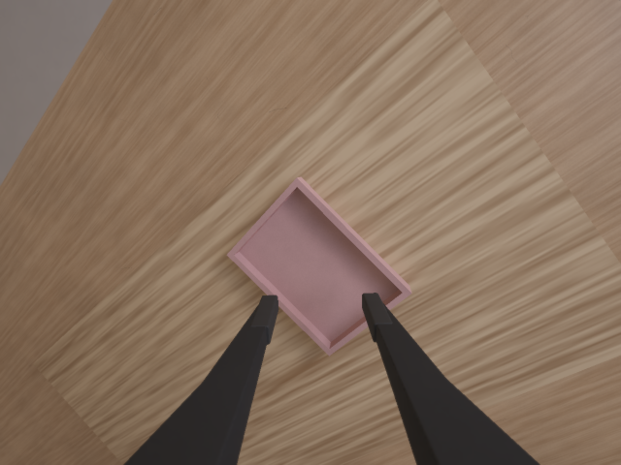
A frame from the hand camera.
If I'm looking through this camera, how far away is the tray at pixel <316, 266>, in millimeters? 188 millimeters.
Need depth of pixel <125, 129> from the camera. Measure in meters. 0.197 meters.
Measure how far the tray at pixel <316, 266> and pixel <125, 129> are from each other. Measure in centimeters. 16.5 centimeters.
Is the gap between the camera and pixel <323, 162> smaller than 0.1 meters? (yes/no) No.
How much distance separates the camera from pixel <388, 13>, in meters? 0.149 meters.
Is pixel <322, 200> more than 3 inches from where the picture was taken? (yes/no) Yes.
